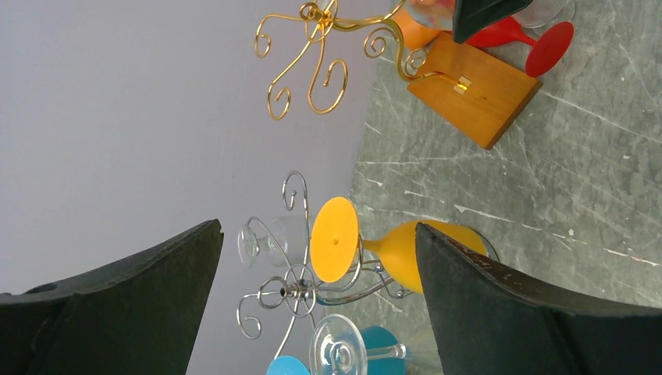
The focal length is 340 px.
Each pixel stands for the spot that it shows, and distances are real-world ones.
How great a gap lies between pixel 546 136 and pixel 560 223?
0.411 ft

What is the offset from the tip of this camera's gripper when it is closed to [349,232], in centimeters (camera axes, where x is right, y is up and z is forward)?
(2.3, -1.9, 14.1)

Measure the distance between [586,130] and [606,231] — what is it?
13.3cm

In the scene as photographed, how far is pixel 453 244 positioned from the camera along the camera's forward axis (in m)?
0.113

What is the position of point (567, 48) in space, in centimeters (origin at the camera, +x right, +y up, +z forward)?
(33.3, 19.8, 46.6)

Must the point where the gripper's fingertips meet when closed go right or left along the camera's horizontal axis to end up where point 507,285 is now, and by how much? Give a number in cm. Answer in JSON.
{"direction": "right", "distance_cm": 4.9}

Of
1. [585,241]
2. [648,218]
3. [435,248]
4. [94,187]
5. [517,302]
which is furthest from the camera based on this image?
[94,187]

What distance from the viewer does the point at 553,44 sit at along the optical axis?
45.0 centimetres

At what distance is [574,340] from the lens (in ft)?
0.174

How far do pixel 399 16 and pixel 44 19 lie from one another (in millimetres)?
544

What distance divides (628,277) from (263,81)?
615mm

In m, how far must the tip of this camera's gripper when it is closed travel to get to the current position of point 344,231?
0.149

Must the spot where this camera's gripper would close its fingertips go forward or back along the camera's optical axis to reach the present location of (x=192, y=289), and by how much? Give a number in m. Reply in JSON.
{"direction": "back", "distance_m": 0.031}

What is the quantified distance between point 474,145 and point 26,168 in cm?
66.9

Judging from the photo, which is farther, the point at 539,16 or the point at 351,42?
the point at 351,42

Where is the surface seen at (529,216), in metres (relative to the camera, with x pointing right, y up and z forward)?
(0.291, -0.038, 0.488)

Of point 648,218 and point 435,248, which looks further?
point 648,218

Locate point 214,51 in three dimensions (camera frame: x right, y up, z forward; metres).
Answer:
(-0.196, 0.234, 0.566)

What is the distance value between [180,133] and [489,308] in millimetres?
579

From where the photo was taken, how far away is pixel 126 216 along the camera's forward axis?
0.546 m

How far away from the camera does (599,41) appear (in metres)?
0.441

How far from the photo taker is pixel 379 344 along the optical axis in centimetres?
42.6

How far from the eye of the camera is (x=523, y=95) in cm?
49.1

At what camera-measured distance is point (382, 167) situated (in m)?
0.723

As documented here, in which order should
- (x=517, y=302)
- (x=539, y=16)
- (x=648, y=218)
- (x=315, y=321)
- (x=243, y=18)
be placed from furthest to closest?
(x=315, y=321) → (x=243, y=18) → (x=539, y=16) → (x=648, y=218) → (x=517, y=302)

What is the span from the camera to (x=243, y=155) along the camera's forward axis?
640mm

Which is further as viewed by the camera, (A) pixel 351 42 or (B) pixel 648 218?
(A) pixel 351 42
